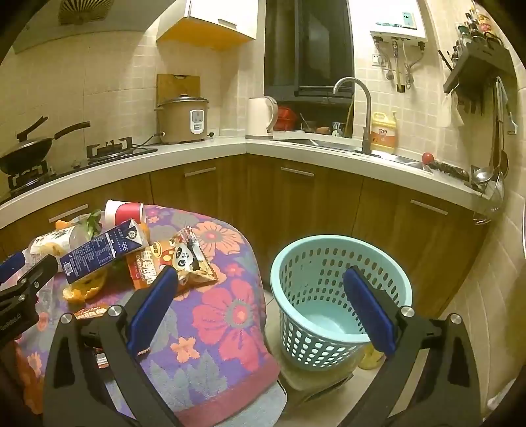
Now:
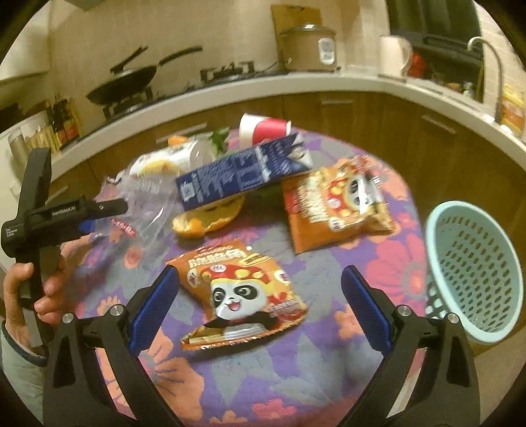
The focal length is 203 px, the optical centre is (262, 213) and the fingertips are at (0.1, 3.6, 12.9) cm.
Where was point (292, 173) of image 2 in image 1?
[130, 250]
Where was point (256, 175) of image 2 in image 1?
[107, 254]
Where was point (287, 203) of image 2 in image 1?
[131, 272]
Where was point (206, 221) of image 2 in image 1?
[83, 290]
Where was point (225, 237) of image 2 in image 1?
[98, 302]
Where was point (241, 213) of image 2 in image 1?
[106, 283]
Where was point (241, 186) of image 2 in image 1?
[99, 262]
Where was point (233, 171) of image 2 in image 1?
[93, 252]
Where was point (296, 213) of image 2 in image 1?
[138, 278]
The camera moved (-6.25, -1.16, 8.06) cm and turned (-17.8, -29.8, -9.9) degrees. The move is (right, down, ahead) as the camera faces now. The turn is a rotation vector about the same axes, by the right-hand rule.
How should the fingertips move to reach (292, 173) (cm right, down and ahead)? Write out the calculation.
Match in image 1: (130, 250)
Lens distortion: too large to triangulate
Estimated depth ≈ 17.8 cm
Right of the camera = (x - centre x) · depth / focal length = (292 - 262) · 17.8 / 203 = 2.6 cm
Down from the camera = (y - centre y) · depth / focal length = (173 - 213) · 17.8 / 203 = -3.5 cm
Offset = (right, down, depth) - fingertips = (2.6, -3.5, 17.8) - (0.1, 3.6, 12.9) = (2.5, -7.1, 4.9) cm
If I closed now, would that point be between the fingertips? no
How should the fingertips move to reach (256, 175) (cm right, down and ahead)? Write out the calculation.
Match in image 1: (107, 254)
Lens distortion: too large to triangulate
Estimated depth ≈ 18.3 cm
Right of the camera = (x - centre x) · depth / focal length = (256 - 262) · 18.3 / 203 = -0.5 cm
Down from the camera = (y - centre y) · depth / focal length = (175 - 213) · 18.3 / 203 = -3.4 cm
Offset = (right, down, depth) - fingertips = (-0.5, -3.4, 18.3) - (0.1, 3.6, 12.9) = (-0.6, -7.0, 5.4) cm
If I closed now, would that point be between the fingertips? no
